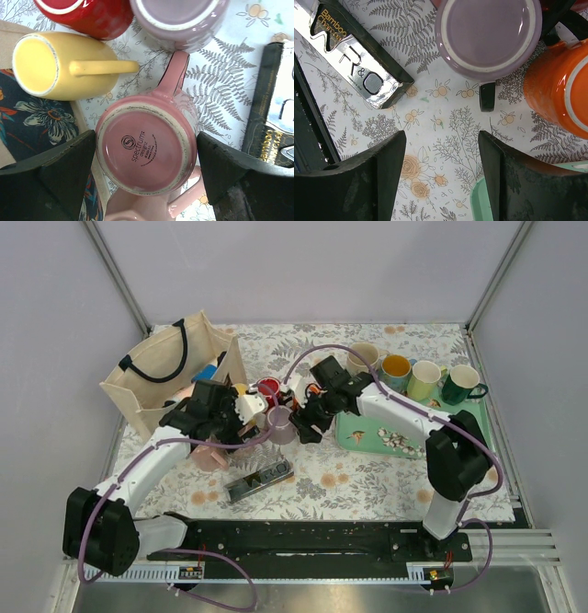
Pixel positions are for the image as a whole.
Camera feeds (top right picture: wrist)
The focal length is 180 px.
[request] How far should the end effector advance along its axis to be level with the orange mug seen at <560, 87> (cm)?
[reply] 2.1 centimetres
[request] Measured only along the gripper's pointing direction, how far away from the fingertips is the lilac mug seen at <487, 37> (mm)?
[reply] 53 millimetres
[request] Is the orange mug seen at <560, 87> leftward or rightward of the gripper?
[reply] right
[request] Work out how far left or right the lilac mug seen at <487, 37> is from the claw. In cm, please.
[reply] right: 3.6 centimetres
